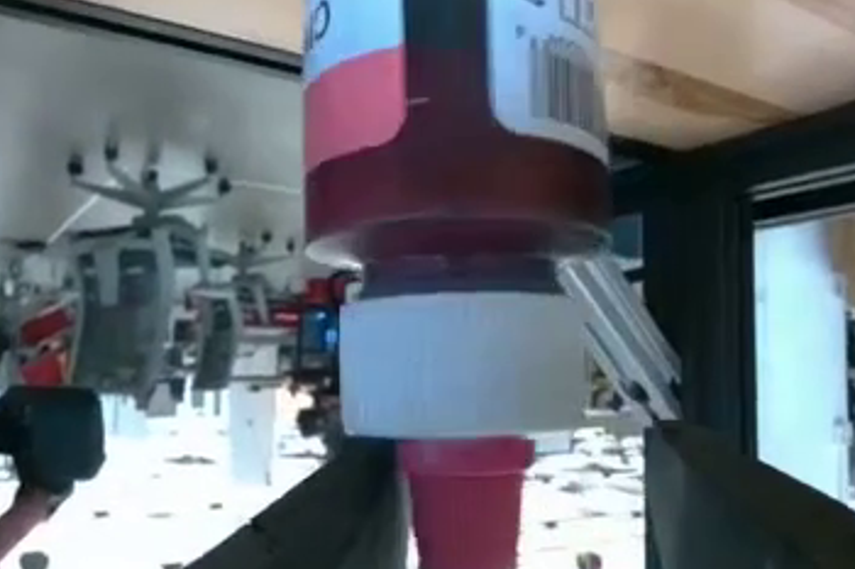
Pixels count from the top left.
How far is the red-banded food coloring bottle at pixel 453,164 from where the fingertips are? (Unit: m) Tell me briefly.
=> 0.046 meters in a straight line.
